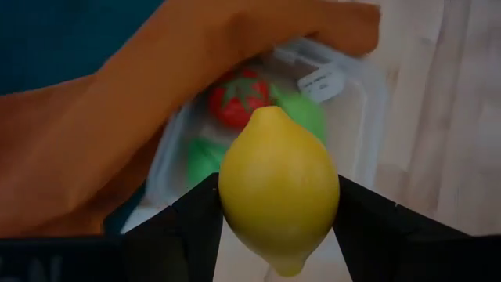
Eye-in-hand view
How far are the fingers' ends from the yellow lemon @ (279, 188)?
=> ~3.2 cm.
